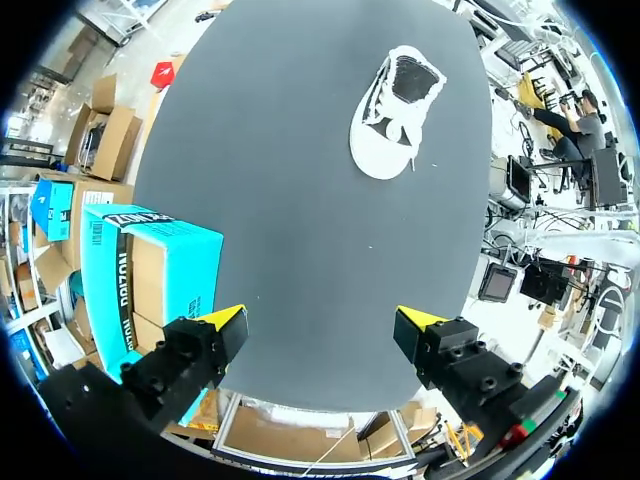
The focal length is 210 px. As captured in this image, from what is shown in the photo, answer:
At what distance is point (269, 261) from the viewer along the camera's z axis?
31.4 cm

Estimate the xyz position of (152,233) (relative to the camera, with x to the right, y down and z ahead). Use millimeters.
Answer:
(-182, -1, 174)

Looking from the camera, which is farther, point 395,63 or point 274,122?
point 274,122

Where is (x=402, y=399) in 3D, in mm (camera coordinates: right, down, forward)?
(188, 386, 355)

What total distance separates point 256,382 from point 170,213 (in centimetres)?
36.3

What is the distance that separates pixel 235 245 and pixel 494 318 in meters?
1.928

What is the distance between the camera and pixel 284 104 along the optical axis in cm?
29.1

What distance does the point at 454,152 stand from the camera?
1.006ft

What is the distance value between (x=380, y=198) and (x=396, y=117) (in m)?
0.125

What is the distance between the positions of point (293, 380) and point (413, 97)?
0.510m

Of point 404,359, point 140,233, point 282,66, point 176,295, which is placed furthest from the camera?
point 404,359

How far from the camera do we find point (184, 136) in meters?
0.289

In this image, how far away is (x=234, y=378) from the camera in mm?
334

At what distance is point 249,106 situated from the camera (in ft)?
0.948

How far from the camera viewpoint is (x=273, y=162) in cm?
30.0

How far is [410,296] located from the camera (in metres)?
0.328

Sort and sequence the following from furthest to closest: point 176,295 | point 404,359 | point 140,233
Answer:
1. point 404,359
2. point 176,295
3. point 140,233

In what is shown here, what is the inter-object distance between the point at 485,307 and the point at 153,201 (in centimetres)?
190.7

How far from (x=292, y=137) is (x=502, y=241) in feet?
4.084

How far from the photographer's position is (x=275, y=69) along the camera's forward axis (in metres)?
0.283

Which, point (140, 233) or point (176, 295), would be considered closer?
point (140, 233)

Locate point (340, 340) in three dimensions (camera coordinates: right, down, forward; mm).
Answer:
(32, 182, 331)

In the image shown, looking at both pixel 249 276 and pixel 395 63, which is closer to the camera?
pixel 395 63
